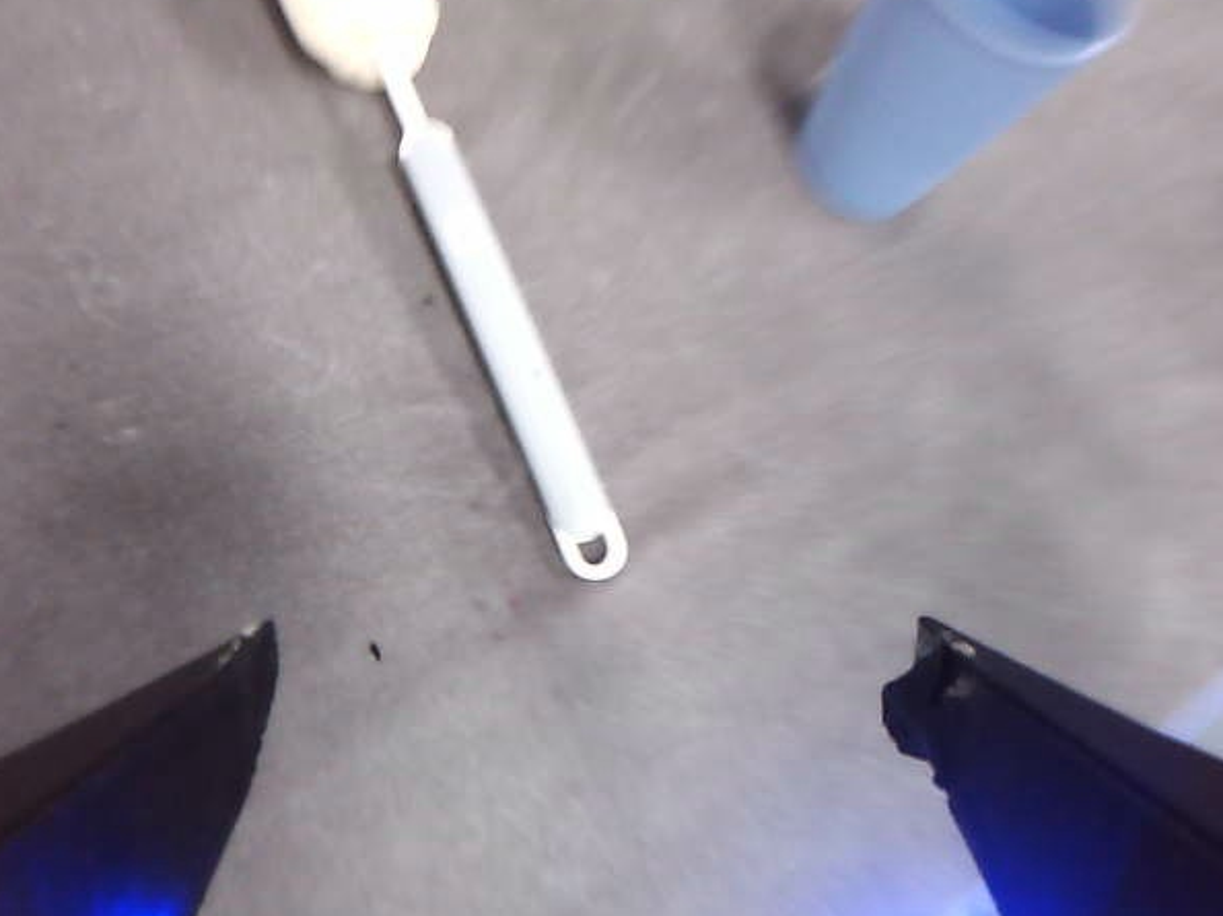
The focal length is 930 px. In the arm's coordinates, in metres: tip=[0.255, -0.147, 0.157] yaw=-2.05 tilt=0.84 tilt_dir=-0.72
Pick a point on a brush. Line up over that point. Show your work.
Brush: pixel (511, 359)
Where the gripper would land: (464, 788)
Error right in the picture: about 0.005 m
Error up in the picture: about 0.131 m
Picture right, in the arm's axes = (cos(yaw), sin(yaw)) = (cos(-2.05), sin(-2.05)) = (-0.461, -0.887)
Picture up, in the arm's axes = (-sin(yaw), cos(yaw)) = (0.887, -0.461)
Move = error right * picture right + error up * picture up = 0.005 * (-0.461, -0.887) + 0.131 * (0.887, -0.461) = (0.114, -0.065) m
Target = tip + move = (0.255, -0.147) + (0.114, -0.065) = (0.369, -0.212) m
Length of the move = sqrt(0.114^2 + (-0.065)^2) = 0.131 m
Lined up already (within 0.02 m)? 0.131 >= 0.02, so no
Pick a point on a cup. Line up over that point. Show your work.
Cup: pixel (933, 93)
Where the gripper would land: (464, 788)
Error right in the picture: about 0.140 m
Error up in the picture: about 0.224 m
Picture right, in the arm's axes = (cos(yaw), sin(yaw)) = (cos(-2.05), sin(-2.05)) = (-0.461, -0.887)
Picture up, in the arm's axes = (-sin(yaw), cos(yaw)) = (0.887, -0.461)
Move = error right * picture right + error up * picture up = 0.140 * (-0.461, -0.887) + 0.224 * (0.887, -0.461) = (0.134, -0.227) m
Target = tip + move = (0.255, -0.147) + (0.134, -0.227) = (0.389, -0.374) m
Length of the move = sqrt(0.134^2 + (-0.227)^2) = 0.264 m
Lined up already (within 0.02 m)? 0.264 >= 0.02, so no
